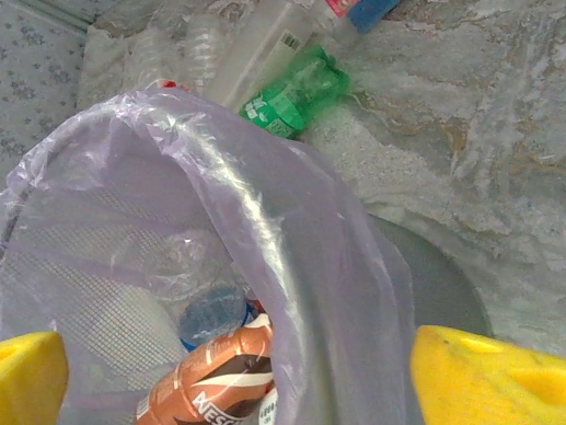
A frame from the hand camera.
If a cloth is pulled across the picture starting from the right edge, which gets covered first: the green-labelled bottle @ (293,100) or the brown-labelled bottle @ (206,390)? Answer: the green-labelled bottle
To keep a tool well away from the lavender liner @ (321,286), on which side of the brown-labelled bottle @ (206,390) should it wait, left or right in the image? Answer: left
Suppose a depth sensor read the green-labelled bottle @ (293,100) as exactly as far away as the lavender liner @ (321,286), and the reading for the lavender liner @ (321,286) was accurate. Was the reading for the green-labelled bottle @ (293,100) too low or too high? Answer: too low
